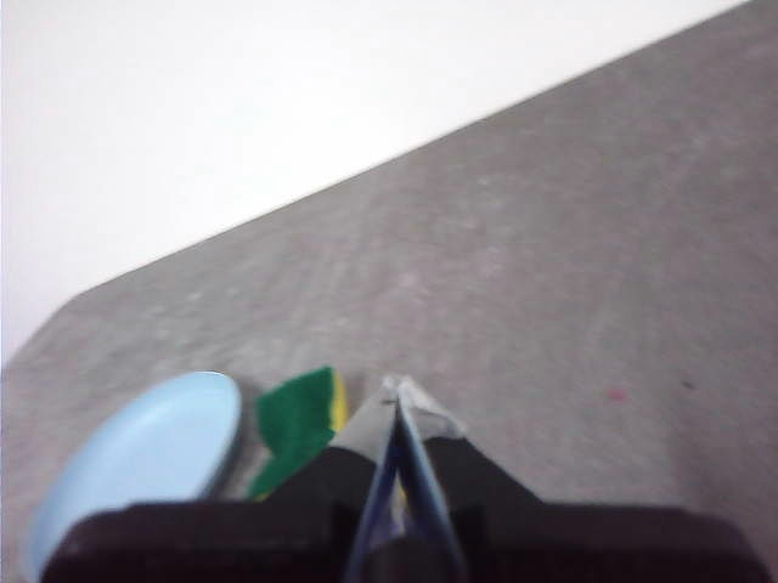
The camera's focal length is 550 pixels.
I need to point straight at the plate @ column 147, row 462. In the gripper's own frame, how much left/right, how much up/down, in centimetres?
left by 21.6, then down by 23.9
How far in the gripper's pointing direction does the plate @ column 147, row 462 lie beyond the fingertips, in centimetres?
27.5
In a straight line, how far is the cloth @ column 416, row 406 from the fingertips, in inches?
0.8
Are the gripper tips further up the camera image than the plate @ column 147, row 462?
yes
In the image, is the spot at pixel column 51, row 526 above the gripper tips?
no
